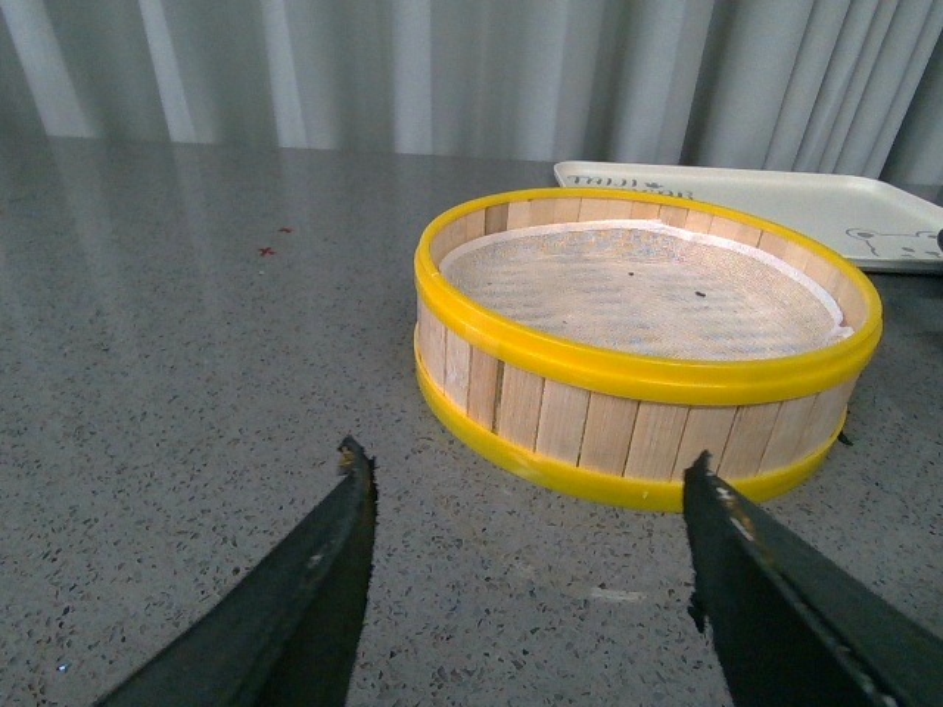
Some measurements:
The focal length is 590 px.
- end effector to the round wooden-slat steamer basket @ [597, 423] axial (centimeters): 9.9
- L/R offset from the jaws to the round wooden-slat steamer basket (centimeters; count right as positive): +3.8
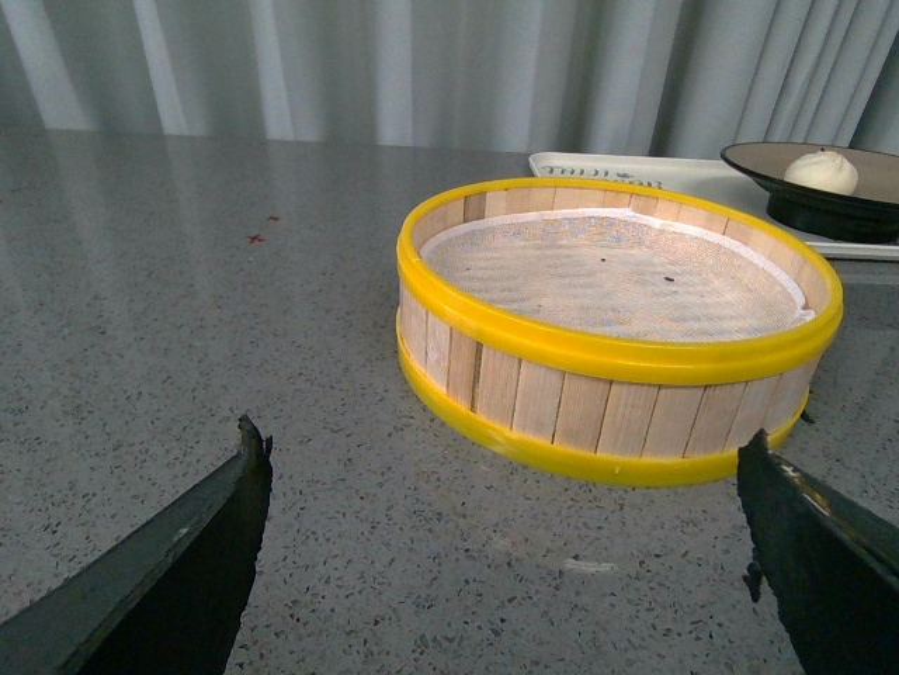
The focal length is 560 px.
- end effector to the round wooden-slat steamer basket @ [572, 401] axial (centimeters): 9.9
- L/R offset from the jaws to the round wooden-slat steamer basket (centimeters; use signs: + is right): +3.9
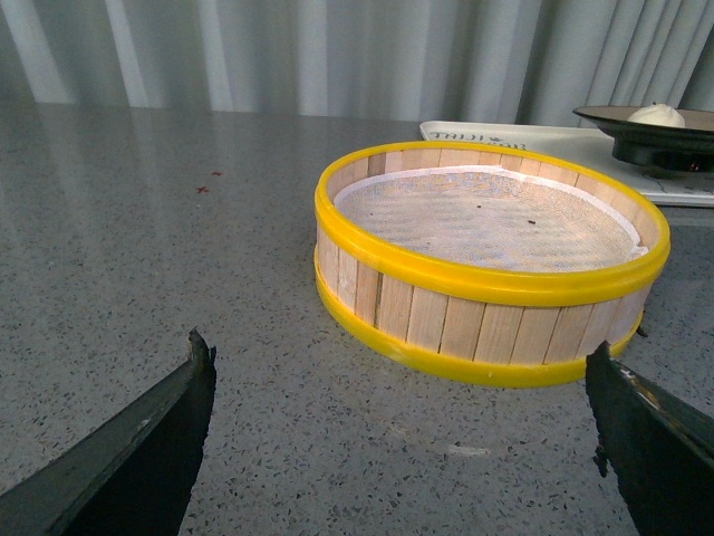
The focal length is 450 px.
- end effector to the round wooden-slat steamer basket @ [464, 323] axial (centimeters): 9.6
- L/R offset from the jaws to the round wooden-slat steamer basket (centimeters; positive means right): +4.3
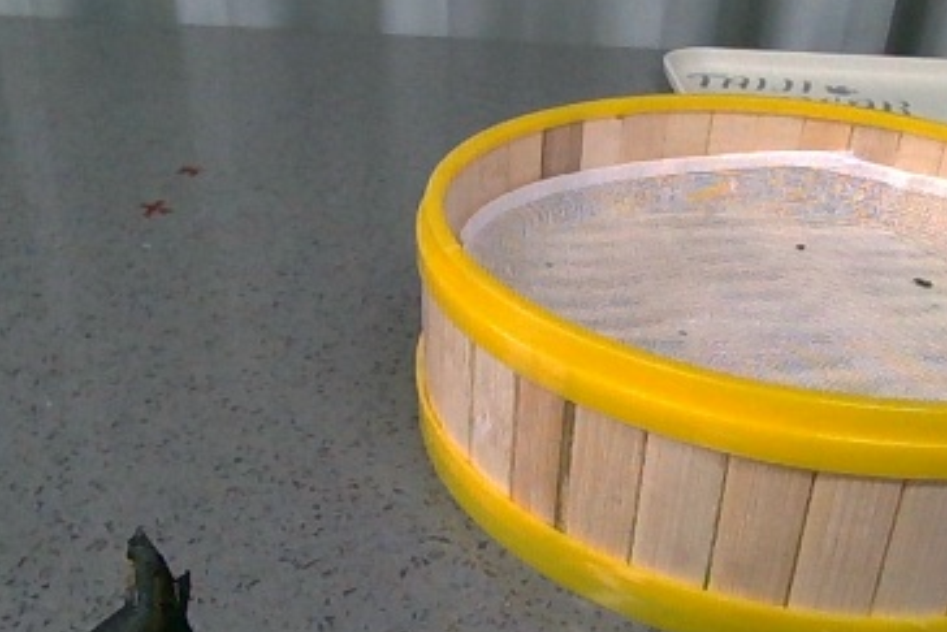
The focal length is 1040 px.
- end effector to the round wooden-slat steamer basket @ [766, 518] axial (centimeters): 9.7
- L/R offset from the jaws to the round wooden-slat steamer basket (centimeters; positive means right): +4.2
